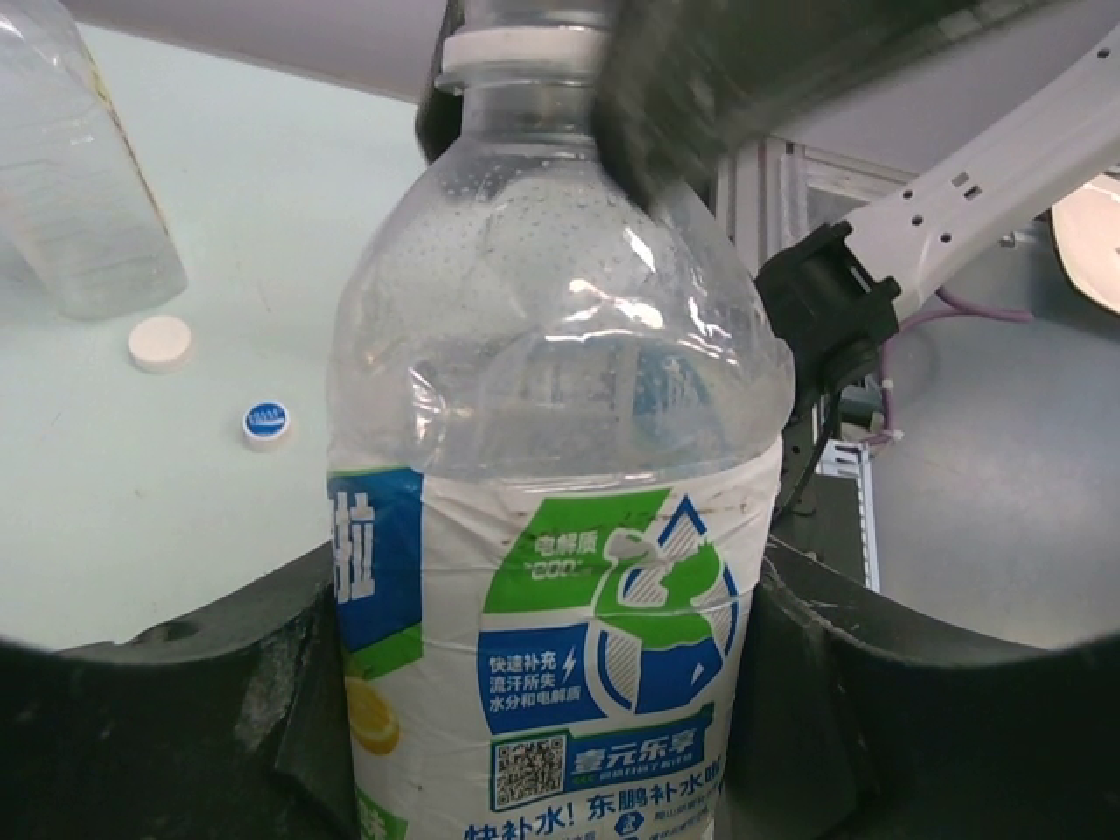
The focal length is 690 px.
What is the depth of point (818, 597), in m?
0.089
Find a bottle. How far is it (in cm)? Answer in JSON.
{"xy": [562, 375], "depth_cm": 8.1}
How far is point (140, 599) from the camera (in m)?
0.391
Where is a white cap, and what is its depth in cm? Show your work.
Pixel: (161, 340)
Endpoints: (128, 343), (191, 343)
Span in the image = 191 - 128 = 63 px
Physical span: about 4.0 cm
Distance = focal length * physical span / span in the image = 690 * 4.0 / 63 = 43.8 cm
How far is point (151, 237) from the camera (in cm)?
44.4
